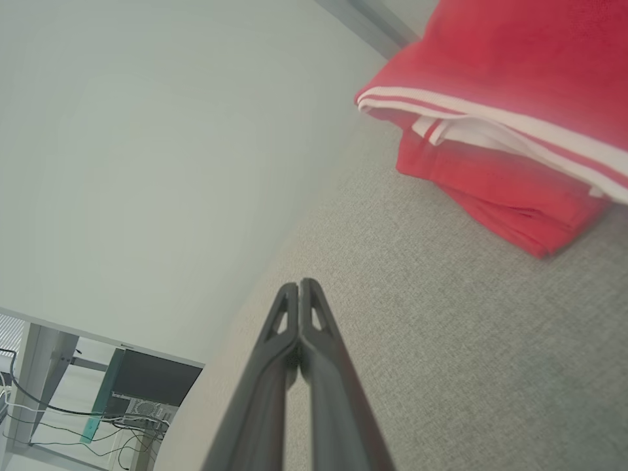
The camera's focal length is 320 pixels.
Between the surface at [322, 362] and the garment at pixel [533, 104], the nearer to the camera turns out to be the surface at [322, 362].
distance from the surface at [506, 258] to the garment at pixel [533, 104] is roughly 7 centimeters
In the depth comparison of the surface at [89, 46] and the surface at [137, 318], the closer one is the surface at [89, 46].
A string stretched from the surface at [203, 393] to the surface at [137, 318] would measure 37 centimeters.
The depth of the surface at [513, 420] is 13 centimeters.
